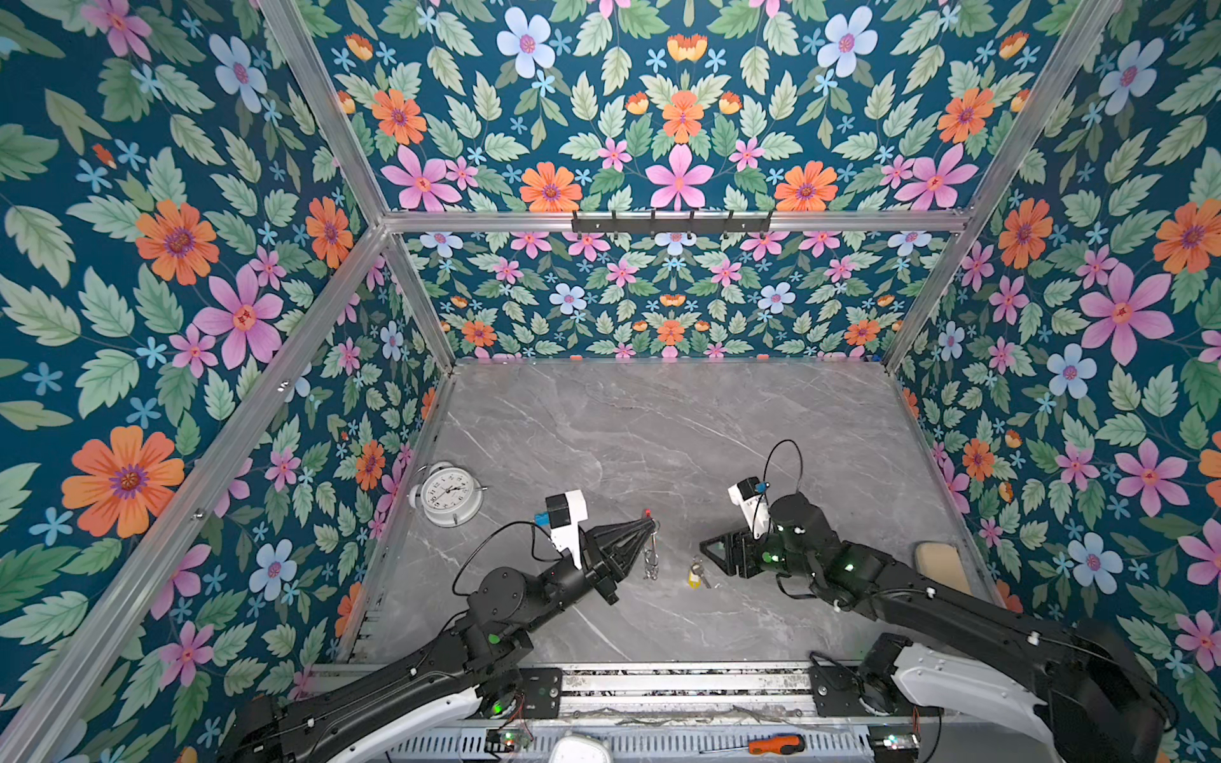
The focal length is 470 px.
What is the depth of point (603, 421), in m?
1.12
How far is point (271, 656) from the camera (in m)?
0.71
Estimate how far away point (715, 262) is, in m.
1.05
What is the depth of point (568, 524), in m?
0.56
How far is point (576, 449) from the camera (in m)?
1.06
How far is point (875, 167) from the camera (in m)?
0.88
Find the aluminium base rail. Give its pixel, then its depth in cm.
(753, 690), 76.6 cm
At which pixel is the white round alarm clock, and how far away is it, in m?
(448, 494), 0.945 m
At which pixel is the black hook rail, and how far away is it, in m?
(614, 225), 0.940 m
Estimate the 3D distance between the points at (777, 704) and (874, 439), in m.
0.61
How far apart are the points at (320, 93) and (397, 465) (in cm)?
71.1
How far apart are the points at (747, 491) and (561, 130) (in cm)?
70.1
